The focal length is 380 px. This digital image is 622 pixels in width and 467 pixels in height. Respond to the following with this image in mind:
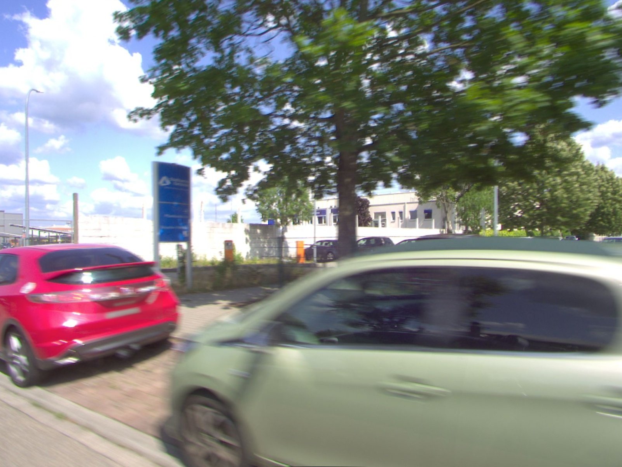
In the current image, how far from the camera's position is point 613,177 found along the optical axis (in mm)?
31784

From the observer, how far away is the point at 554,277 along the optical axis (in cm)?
162

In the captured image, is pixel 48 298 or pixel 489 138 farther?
pixel 489 138

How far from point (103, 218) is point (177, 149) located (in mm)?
12955

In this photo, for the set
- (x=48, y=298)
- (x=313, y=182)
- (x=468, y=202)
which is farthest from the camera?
(x=468, y=202)

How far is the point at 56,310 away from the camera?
3933 mm

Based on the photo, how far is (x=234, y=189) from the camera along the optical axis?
9.79 m

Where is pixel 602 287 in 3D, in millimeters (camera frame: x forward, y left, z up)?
(1654, -1284, -229)

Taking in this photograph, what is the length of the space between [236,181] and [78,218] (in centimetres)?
1216

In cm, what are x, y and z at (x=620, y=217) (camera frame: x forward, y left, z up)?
(3135, -2575, 128)

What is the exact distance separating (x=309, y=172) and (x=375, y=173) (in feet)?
9.49

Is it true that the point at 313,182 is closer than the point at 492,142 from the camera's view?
No

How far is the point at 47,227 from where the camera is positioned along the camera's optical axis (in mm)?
16990

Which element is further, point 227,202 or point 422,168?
point 227,202

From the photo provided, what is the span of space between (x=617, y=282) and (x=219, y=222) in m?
23.0

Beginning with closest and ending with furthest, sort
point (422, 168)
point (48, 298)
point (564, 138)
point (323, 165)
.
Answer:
1. point (48, 298)
2. point (422, 168)
3. point (564, 138)
4. point (323, 165)

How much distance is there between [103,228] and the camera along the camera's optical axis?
18.7m

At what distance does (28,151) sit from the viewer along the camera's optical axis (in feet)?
55.8

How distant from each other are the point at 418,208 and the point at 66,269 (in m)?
48.6

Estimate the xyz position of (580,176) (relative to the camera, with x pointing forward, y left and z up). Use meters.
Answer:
(20.51, -14.64, 2.96)

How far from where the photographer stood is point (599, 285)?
5.25 ft

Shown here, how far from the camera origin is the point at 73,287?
4.06m

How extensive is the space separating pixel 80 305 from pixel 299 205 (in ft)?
63.8
